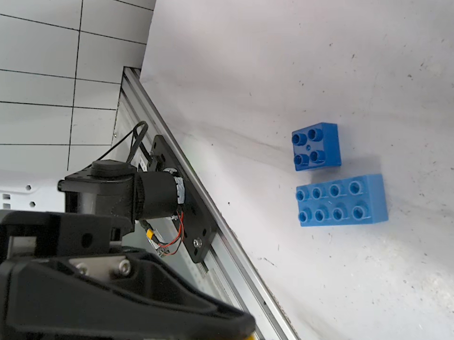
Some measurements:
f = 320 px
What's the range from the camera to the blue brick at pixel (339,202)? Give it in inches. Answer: around 9.1in
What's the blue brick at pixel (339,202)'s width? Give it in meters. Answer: around 0.030m
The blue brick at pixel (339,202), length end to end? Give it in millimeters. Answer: around 64mm
